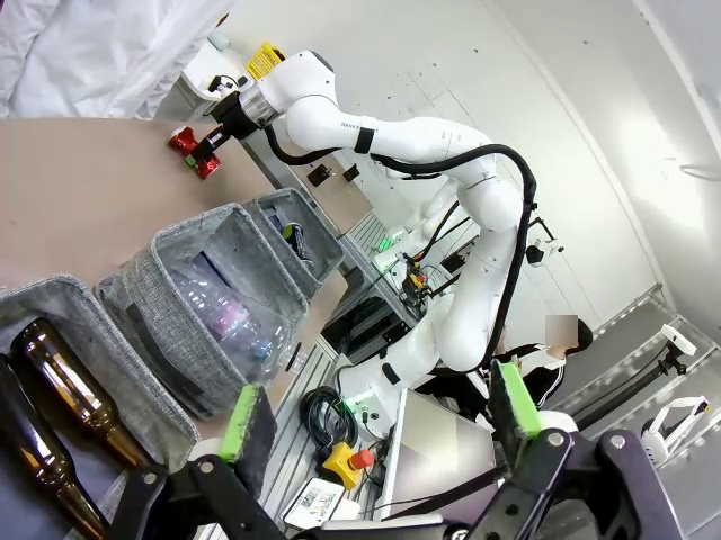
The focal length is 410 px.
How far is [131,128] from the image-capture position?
0.678 meters

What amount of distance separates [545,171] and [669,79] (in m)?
1.378

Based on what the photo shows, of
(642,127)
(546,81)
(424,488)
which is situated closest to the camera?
(424,488)

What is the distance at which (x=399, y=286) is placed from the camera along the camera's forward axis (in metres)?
2.036

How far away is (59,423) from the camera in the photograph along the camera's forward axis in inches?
11.52

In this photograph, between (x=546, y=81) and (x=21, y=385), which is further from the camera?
(x=546, y=81)

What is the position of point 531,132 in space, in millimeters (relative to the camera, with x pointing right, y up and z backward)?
(1328, 1123, -2858)

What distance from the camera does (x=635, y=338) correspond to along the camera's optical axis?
112.99 inches

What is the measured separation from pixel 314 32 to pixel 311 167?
58.89 inches

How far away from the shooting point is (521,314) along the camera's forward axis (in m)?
3.294

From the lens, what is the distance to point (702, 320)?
2.484m

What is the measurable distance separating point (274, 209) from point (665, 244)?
3108 millimetres

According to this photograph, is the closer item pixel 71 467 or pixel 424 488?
pixel 71 467

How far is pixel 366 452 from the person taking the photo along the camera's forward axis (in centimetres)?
77.9

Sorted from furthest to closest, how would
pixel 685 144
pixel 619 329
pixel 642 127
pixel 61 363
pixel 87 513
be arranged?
pixel 619 329, pixel 642 127, pixel 685 144, pixel 61 363, pixel 87 513

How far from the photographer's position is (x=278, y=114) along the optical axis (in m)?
0.734

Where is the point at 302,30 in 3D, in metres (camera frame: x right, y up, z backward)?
(-0.466, 1.975, -2.854)

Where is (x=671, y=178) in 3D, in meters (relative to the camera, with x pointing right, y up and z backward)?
(2.080, 0.655, -2.108)

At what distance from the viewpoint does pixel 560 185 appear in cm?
293.1

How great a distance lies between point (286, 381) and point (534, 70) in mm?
3080

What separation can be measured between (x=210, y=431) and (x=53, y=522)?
0.248m

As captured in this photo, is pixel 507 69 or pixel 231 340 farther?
pixel 507 69

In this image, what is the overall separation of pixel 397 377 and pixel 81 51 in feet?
3.238
